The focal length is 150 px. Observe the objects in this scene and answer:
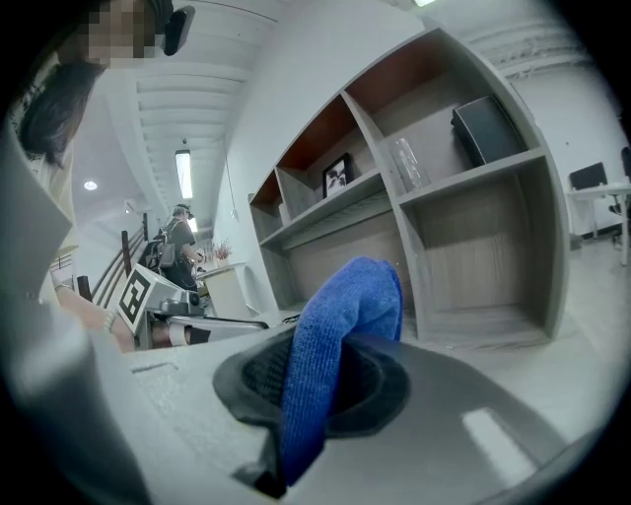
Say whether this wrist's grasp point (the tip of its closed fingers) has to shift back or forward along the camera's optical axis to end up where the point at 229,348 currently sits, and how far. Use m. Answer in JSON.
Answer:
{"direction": "back", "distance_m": 0.046}

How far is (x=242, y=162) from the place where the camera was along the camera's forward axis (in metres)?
1.194

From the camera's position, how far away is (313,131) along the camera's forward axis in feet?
1.136

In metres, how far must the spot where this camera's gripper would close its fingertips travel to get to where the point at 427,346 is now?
0.273

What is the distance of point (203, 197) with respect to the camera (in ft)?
9.272

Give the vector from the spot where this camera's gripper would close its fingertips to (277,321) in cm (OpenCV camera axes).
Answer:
(-15.4, 23.3, 45.3)

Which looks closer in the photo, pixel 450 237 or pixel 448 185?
pixel 448 185

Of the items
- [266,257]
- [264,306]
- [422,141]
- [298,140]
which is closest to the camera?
[422,141]

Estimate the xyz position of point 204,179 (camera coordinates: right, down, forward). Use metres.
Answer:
(-2.181, -1.387, 2.314)

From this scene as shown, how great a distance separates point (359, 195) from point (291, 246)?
1.455ft

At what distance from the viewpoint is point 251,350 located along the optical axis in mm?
62

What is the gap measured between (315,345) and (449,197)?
38.2cm

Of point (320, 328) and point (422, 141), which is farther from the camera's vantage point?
point (422, 141)

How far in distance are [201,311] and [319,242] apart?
463 mm

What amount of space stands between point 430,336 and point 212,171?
335.8 centimetres

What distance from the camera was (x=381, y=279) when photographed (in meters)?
0.100

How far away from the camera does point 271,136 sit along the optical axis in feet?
2.460

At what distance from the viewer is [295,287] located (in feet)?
2.537

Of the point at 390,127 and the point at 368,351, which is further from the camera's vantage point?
the point at 390,127

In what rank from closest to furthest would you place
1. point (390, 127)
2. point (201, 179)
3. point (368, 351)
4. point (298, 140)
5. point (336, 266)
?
point (368, 351)
point (390, 127)
point (298, 140)
point (336, 266)
point (201, 179)

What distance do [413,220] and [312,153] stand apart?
38.0 centimetres

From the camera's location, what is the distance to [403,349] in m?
0.061

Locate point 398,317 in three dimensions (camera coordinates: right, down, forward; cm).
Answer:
(6.3, 5.2, 10.2)

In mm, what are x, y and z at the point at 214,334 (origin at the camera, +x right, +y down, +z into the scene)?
(-101, 83, 118)

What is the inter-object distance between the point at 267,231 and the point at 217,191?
2375 millimetres

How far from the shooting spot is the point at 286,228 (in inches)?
19.41

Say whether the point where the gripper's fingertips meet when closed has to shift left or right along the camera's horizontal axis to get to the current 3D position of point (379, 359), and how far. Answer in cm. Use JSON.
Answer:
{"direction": "right", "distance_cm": 3.6}
